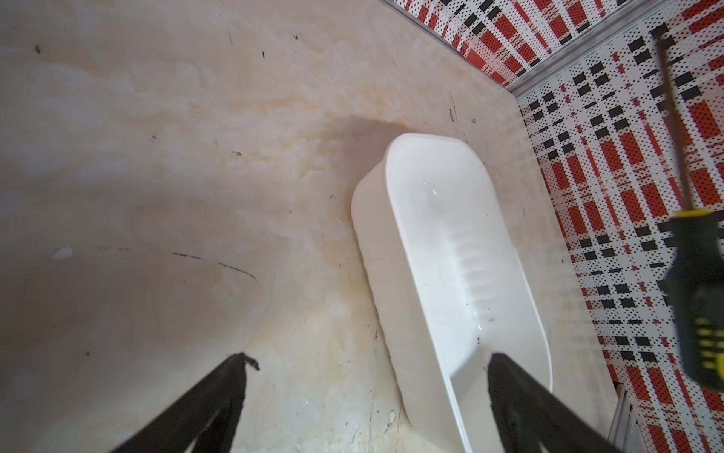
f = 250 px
Q1. What distance separates pixel <299, 415> from the camera?
A1. 15.7 cm

Q2. From the viewpoint of this shot, is pixel <528, 357> under 50 cm away? Answer yes or no.
A2. yes

Q3. Distance from pixel <299, 415> to pixel <661, 295>?
A3. 75.4 cm

Q4. Less than 61 cm between the lens and pixel <452, 299>? Answer yes or no.
A4. yes

